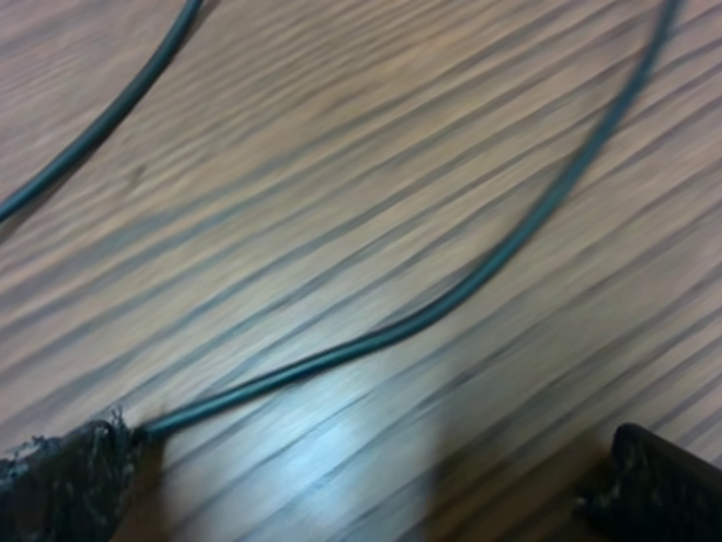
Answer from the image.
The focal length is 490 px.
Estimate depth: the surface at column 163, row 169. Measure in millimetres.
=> 126 mm
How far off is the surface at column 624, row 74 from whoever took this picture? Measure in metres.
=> 0.121 m
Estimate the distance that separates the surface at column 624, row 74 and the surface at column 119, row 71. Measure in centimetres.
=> 13.7 cm
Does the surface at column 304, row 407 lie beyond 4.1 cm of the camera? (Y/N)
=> Y
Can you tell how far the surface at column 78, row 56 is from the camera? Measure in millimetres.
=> 142 mm
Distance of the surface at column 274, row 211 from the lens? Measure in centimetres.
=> 11.8 cm
